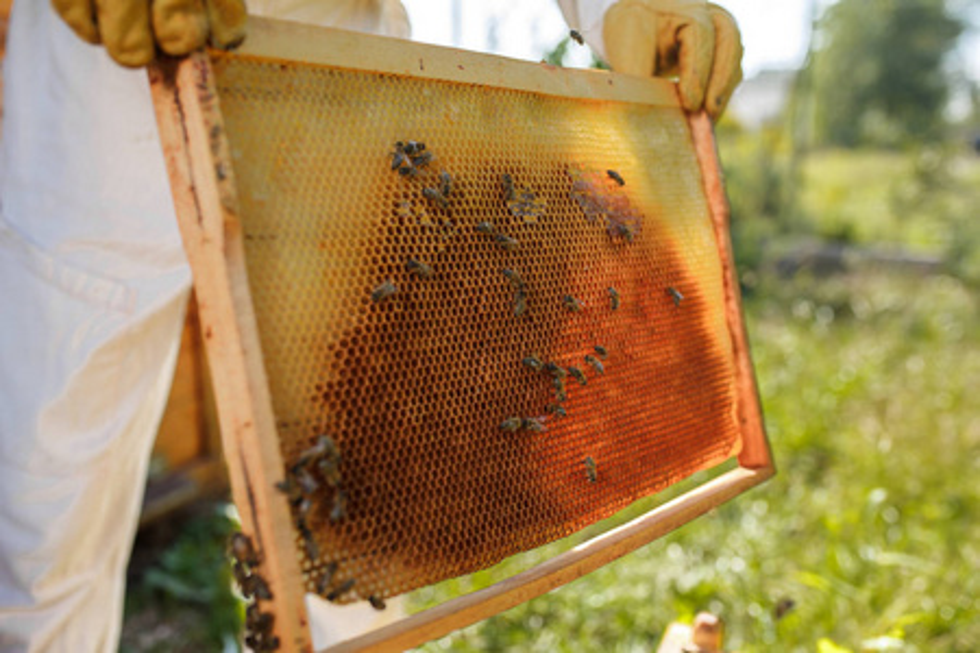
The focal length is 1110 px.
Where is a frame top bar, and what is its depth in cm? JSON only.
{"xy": [443, 64], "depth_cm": 70.4}
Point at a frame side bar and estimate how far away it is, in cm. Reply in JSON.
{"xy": [732, 299], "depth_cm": 88.0}
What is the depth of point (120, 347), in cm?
80.0
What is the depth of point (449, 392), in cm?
67.5
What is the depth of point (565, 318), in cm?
74.5
